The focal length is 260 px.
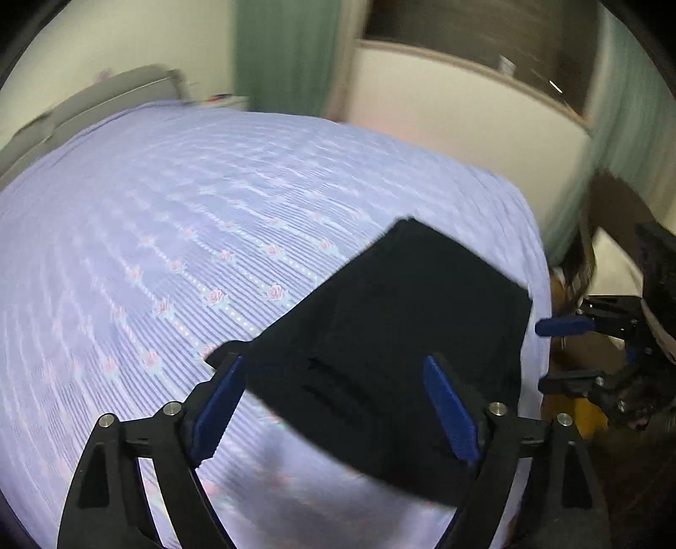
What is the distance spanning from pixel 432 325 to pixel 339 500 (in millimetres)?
211

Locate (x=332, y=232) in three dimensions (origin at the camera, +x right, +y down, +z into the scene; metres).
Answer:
(-0.009, -0.078, 0.374)

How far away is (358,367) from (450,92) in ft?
5.02

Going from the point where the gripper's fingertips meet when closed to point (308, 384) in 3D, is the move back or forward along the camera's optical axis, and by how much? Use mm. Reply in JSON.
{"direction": "forward", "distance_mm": 91}

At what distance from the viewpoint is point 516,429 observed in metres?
0.06

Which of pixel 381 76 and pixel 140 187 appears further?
pixel 381 76

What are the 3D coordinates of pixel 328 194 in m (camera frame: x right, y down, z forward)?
(-0.018, -0.160, 0.439)

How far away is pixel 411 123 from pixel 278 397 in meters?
1.61

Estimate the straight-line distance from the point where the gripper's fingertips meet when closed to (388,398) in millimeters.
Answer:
124

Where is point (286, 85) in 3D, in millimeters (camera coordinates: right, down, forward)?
(-351, -1361, 1354)

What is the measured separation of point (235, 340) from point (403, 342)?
174 millimetres

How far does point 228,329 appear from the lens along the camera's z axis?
0.26 metres

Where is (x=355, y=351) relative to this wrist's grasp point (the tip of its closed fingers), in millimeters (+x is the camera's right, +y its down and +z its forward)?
(17, 30, 118)

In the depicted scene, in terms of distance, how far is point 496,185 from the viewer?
0.62 metres

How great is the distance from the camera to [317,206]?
16.20 inches

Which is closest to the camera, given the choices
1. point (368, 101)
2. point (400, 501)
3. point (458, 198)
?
point (400, 501)

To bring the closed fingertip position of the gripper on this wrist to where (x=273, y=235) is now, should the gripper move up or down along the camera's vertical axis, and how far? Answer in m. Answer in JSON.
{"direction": "up", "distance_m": 0.107}

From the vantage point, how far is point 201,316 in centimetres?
26.0

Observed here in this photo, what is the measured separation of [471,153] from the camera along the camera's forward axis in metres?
1.24

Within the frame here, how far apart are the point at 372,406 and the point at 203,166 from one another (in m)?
0.58

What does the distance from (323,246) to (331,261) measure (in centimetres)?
2.9

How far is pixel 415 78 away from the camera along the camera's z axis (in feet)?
3.55

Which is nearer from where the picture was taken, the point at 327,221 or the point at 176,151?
the point at 327,221

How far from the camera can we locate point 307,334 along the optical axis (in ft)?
0.84

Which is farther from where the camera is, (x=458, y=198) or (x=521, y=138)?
(x=521, y=138)

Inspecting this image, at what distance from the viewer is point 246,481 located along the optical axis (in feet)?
0.53

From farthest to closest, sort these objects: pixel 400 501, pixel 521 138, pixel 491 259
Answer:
pixel 521 138, pixel 491 259, pixel 400 501
